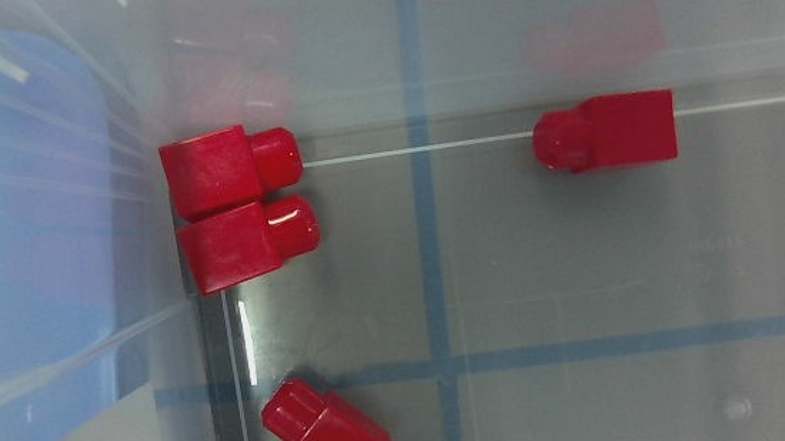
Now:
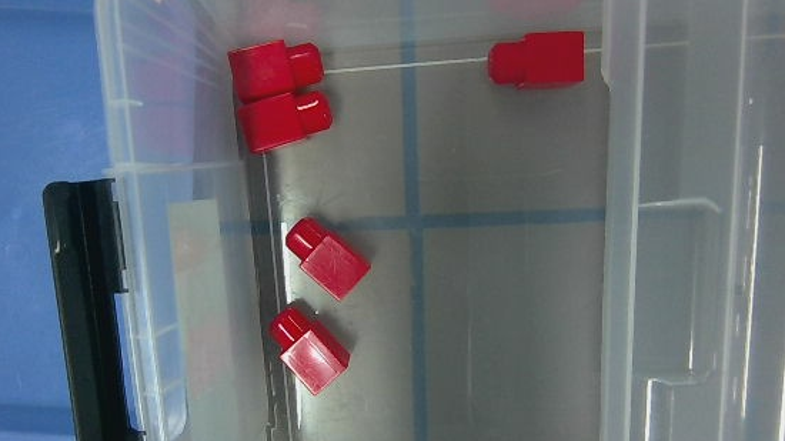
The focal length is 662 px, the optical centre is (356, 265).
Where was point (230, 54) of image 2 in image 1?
[162, 152]
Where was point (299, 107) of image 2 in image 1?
[270, 222]
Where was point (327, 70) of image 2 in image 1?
[307, 164]
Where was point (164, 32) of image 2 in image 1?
[39, 130]
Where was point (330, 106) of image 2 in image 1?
[315, 215]
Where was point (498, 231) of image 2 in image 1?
[564, 371]
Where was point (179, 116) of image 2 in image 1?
[75, 268]
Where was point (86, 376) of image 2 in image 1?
out of view
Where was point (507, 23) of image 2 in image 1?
[561, 84]
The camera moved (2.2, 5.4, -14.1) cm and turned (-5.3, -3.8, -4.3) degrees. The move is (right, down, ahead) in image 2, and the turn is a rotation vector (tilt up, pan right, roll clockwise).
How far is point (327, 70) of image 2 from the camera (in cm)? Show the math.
Match in image 1: (307, 164)
Lens distortion: small
With the camera's turn undone = (307, 164) rotated by (5.3, 3.8, 4.3) degrees = (361, 99)
Parallax in x = 361 - 327 = 34 px
Pixels from centre = 361 - 356 = 5 px
Depth = (focal length × move right - pixels from centre × move ahead) / parallax = (662 × 2.2 - 5 × (-14.1)) / 34 = (1456.4 - (-70.5)) / 34 = 1526.9 / 34 = 44.9 cm
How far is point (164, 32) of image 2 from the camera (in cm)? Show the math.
Match in image 1: (39, 130)
Lens distortion: small
With the camera's turn undone = (39, 130) rotated by (5.3, 3.8, 4.3) degrees = (97, 48)
Parallax in x = 97 - 164 = -67 px
Pixels from centre = 97 - 356 = -259 px
Depth = (focal length × move right - pixels from centre × move ahead) / parallax = (662 × 2.2 - (-259) × (-14.1)) / (-67) = (1456.4 - 3651.9) / (-67) = -2195.5 / (-67) = 32.8 cm
